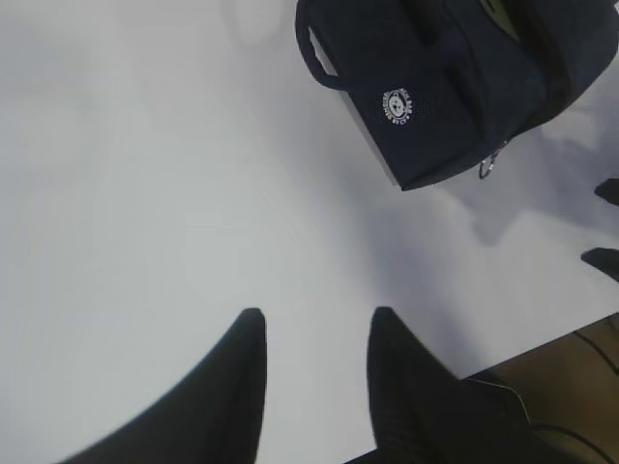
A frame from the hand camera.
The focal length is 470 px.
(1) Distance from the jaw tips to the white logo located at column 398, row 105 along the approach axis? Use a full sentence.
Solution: For the fingertips to be even with the white logo located at column 398, row 105, the arm must advance 32.9 centimetres.
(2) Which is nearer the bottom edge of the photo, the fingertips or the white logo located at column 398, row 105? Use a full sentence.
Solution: The fingertips are nearer the bottom of the photo than the white logo located at column 398, row 105.
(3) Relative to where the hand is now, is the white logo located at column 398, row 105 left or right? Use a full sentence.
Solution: To center on the white logo located at column 398, row 105, the arm must translate right.
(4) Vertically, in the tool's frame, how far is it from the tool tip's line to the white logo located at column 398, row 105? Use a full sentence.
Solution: Measured in the wrist cam image, the white logo located at column 398, row 105's vertical distance from the end effector's aim line is 1.6 centimetres up.
